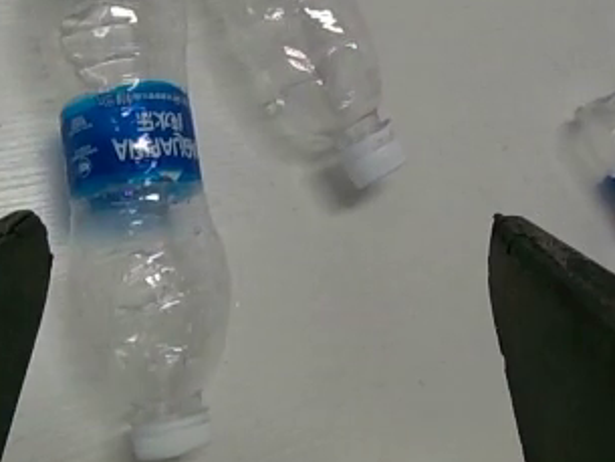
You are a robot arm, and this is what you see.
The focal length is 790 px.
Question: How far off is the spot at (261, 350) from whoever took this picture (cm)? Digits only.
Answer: 38.3

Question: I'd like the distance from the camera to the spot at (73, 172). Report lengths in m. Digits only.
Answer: 0.323

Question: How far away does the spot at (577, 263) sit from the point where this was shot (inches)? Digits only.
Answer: 4.6

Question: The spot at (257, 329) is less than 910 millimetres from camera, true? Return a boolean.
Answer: True

